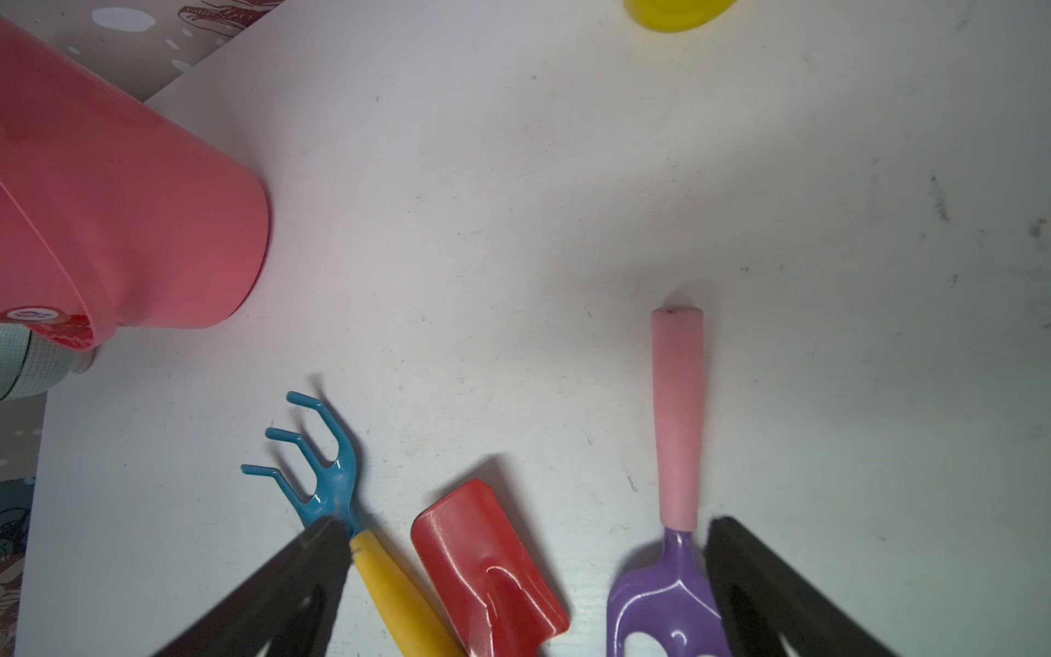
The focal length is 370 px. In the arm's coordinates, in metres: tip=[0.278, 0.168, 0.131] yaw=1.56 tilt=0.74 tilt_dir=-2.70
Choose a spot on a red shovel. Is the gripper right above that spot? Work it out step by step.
Red shovel: pixel (505, 610)
Spot straight below the gripper: (610, 461)
Error right in the image ≈ -0.062 m
Error up in the image ≈ -0.081 m
Image right, in the arm's axes = (cos(yaw), sin(yaw)) = (cos(1.56), sin(1.56)) = (0.011, 1.000)
Image up, in the arm's axes = (-sin(yaw), cos(yaw)) = (-1.000, 0.011)
Move = error right · image right + error up · image up = -0.062 · (0.011, 1.000) + (-0.081) · (-1.000, 0.011) = (0.080, -0.063) m
Goal = tip + move = (0.278, 0.168) + (0.080, -0.063) = (0.358, 0.105) m
Length of the move = √(0.080² + (-0.063)²) = 0.102 m
Lined up (within 0.02 m)? 0.102 ≥ 0.02, so no
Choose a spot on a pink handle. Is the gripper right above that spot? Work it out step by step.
Pink handle: pixel (676, 322)
Spot straight below the gripper: (610, 461)
Error right in the image ≈ 0.039 m
Error up in the image ≈ 0.068 m
Image right, in the arm's axes = (cos(yaw), sin(yaw)) = (cos(1.56), sin(1.56)) = (0.011, 1.000)
Image up, in the arm's axes = (-sin(yaw), cos(yaw)) = (-1.000, 0.011)
Move = error right · image right + error up · image up = 0.039 · (0.011, 1.000) + 0.068 · (-1.000, 0.011) = (-0.068, 0.040) m
Goal = tip + move = (0.278, 0.168) + (-0.068, 0.040) = (0.210, 0.208) m
Length of the move = √((-0.068)² + 0.040²) = 0.079 m
Lined up (within 0.02 m)? 0.079 ≥ 0.02, so no
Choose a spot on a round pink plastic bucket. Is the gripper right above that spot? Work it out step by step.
Round pink plastic bucket: pixel (137, 217)
Spot straight below the gripper: (610, 461)
Error right in the image ≈ -0.298 m
Error up in the image ≈ 0.143 m
Image right, in the arm's axes = (cos(yaw), sin(yaw)) = (cos(1.56), sin(1.56)) = (0.011, 1.000)
Image up, in the arm's axes = (-sin(yaw), cos(yaw)) = (-1.000, 0.011)
Move = error right · image right + error up · image up = -0.298 · (0.011, 1.000) + 0.143 · (-1.000, 0.011) = (-0.146, -0.296) m
Goal = tip + move = (0.278, 0.168) + (-0.146, -0.296) = (0.132, -0.128) m
Length of the move = √((-0.146)² + (-0.296)²) = 0.330 m
Lined up (within 0.02 m)? 0.330 ≥ 0.02, so no
